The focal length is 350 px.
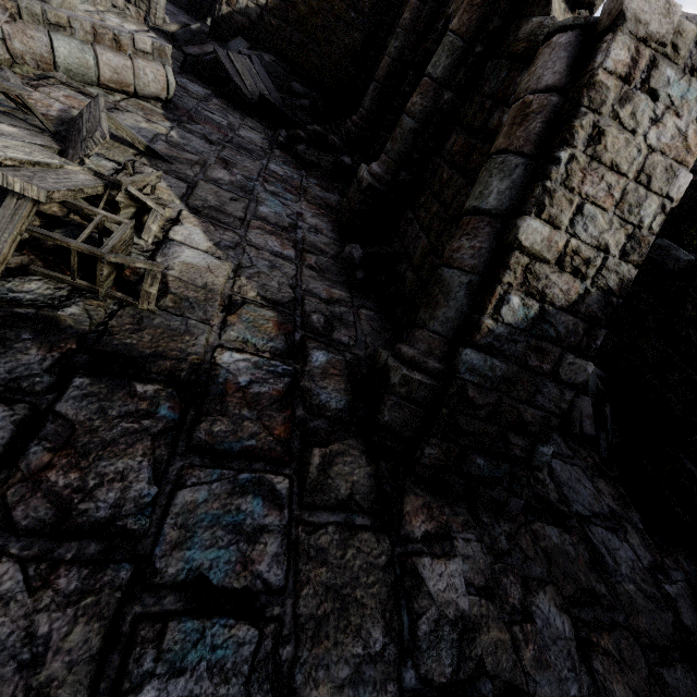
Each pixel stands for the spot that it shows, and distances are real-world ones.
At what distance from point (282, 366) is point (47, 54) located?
280 inches

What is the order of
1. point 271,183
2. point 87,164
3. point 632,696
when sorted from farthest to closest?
point 271,183 > point 87,164 > point 632,696

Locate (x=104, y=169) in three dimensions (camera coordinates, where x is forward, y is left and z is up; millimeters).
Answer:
(4891, 3431, 2514)

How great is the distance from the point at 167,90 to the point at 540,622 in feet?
34.5

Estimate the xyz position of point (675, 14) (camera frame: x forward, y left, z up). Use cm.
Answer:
(297, -279, 285)

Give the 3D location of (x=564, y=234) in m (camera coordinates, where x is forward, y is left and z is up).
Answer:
(3.27, -2.03, 1.07)

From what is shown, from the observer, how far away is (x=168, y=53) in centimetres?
716

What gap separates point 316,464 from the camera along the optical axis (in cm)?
318

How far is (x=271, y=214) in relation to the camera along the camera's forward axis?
6461 mm

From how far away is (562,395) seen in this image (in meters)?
3.61

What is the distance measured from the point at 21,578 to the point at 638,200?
5.39 m

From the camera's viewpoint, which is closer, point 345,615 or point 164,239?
point 345,615

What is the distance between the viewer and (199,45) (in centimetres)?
1176

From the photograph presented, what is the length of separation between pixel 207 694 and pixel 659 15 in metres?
5.91

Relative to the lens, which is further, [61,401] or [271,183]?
[271,183]

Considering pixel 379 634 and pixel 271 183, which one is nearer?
pixel 379 634

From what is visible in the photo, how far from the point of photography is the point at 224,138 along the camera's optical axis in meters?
8.01

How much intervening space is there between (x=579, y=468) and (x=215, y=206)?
707 centimetres

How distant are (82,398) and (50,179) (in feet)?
6.83

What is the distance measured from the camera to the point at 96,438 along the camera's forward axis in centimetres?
249

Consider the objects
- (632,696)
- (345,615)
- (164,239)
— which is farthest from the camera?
(164,239)

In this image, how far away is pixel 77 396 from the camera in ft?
8.61

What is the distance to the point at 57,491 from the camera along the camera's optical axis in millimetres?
2188
